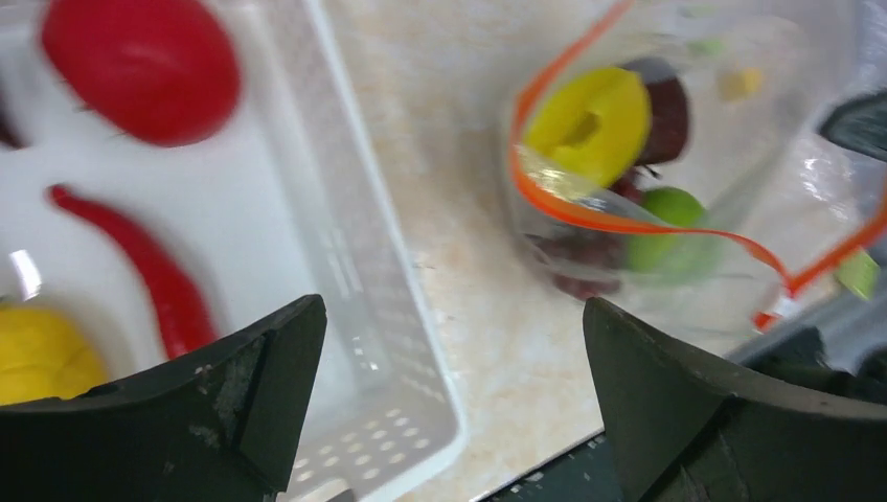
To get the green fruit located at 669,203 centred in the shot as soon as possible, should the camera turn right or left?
Right.
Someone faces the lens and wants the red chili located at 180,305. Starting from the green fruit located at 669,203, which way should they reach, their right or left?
Right.
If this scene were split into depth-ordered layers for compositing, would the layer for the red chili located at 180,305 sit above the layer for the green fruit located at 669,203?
Yes.
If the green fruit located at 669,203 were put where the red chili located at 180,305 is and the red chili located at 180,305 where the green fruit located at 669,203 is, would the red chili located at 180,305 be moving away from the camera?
Yes.
